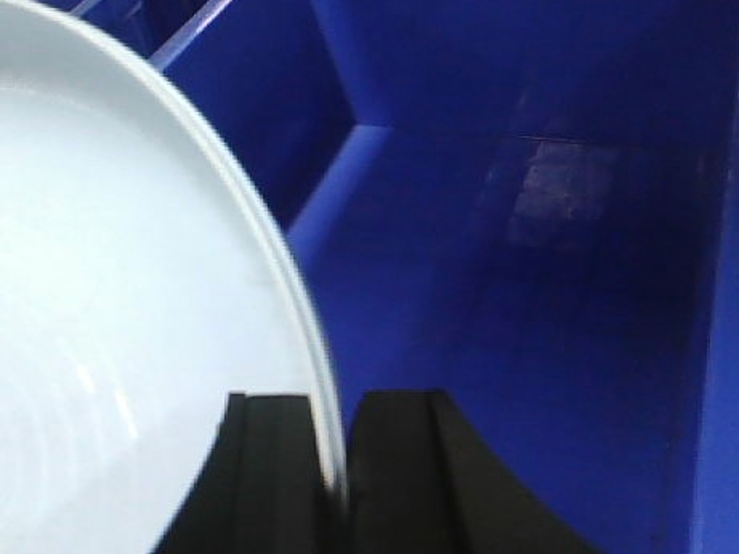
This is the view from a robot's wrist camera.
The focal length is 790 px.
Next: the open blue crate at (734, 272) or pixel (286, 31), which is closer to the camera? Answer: open blue crate at (734, 272)
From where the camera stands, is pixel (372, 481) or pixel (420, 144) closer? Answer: pixel (372, 481)
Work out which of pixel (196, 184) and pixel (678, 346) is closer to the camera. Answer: pixel (196, 184)
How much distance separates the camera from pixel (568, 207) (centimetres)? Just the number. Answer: 57.3
